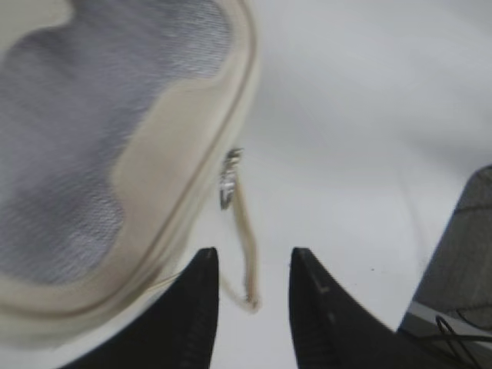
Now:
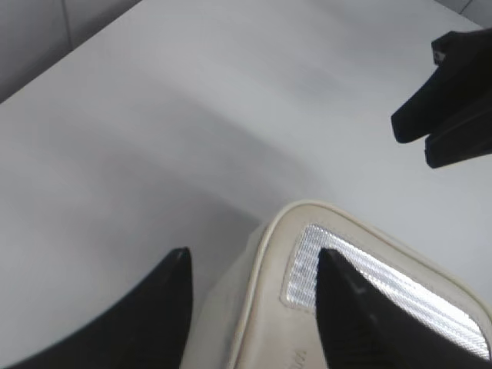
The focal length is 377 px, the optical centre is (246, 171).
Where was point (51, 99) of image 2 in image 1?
out of view
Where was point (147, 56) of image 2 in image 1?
out of view
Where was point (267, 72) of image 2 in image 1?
out of view
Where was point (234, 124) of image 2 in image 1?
out of view
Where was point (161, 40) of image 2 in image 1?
out of view
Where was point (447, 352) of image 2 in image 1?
on the gripper
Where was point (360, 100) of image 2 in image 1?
out of view
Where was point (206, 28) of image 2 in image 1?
out of view
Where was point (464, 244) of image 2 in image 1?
[394, 81]
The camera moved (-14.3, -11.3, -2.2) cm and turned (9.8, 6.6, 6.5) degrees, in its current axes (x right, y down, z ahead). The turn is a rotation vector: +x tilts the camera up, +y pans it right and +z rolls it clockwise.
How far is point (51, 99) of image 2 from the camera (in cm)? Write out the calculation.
In image 1: out of view, so can't triangulate
Estimated depth ≈ 38.0 cm
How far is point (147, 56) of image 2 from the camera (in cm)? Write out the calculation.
In image 1: out of view, so can't triangulate
Estimated depth ≈ 43.7 cm
